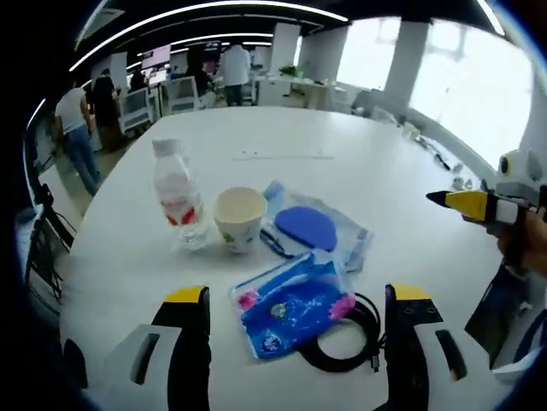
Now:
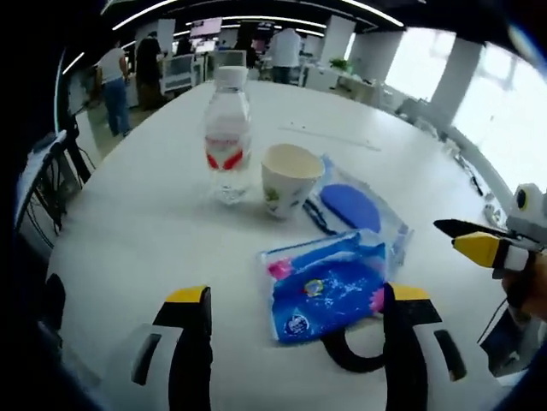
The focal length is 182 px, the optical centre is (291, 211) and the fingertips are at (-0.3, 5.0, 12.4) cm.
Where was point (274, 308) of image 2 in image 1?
[249, 333]
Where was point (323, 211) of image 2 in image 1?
[279, 237]
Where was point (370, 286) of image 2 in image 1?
[328, 299]
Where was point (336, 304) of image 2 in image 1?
[299, 321]
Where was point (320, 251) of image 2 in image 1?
[281, 276]
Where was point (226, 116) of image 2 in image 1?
[173, 175]
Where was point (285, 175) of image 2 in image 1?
[232, 222]
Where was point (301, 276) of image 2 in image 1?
[263, 303]
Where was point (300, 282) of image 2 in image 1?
[264, 308]
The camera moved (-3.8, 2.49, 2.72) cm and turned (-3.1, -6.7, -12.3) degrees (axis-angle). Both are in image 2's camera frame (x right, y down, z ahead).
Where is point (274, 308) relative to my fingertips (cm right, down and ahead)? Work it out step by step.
Same point in image 1: (249, 333)
Lens distortion: too large to triangulate
Depth by eye ≈ 15.2 cm
Right of the camera ≈ -1.6 cm
Down from the camera ≈ 9.0 cm
From the fingertips = (right, down, depth) − fingertips = (-1.6, 9.0, 15.2) − (-0.3, 5.0, 12.4) = (-1.3, 4.0, 2.8) cm
Between the fingers? no
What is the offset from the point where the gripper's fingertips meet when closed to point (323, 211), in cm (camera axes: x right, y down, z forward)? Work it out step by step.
Same point in image 1: (279, 237)
Lens distortion: small
Corrected for the turn = (279, 237) rotated by (3.1, 6.7, 12.3) degrees = (296, 226)
Shift in x = 296 − 323 = -27 px
Pixels from centre = 296 − 291 = 5 px
Depth = (focal length × move right − pixels from centre × move ahead) / shift = (182 × (-3.8) − 5 × 2.72) / (-27) = (-691.6 − 13.6) / (-27) = -705.2 / (-27) = 26.1 cm
Right of the camera = (x − centre x) × depth / focal length = (323 − 291) × 26.1 / 182 = 4.6 cm
Down from the camera = (y − centre y) × depth / focal length = (211 − 211) × 26.1 / 182 = 0.0 cm
From the fingertips = (right, down, depth) − fingertips = (4.6, 0.0, 26.1) − (-0.3, 5.0, 12.4) = (4.9, -5.0, 13.7) cm
Between the fingers? no
